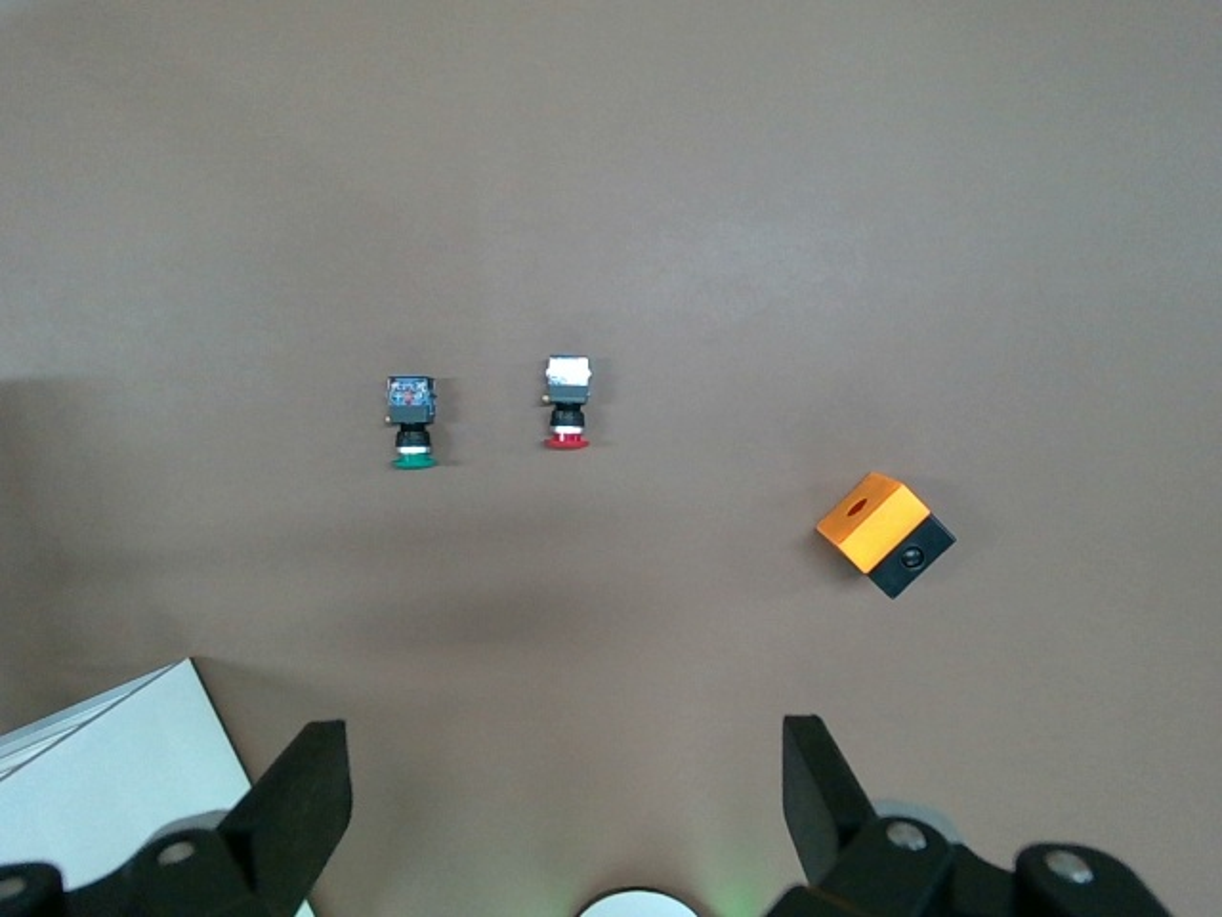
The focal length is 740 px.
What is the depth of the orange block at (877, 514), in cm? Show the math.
Real size ≈ 7.2 cm
Edge pixels: (841, 551), (906, 486)
Size in pixels = sqrt((906 - 841)^2 + (551 - 486)^2) = 92 px
Depth = focal length * real size / size in pixels = 740 * 7.2 / 92 = 57.9 cm
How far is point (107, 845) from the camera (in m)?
0.52
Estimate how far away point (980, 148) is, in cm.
61.9
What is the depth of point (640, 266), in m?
0.64
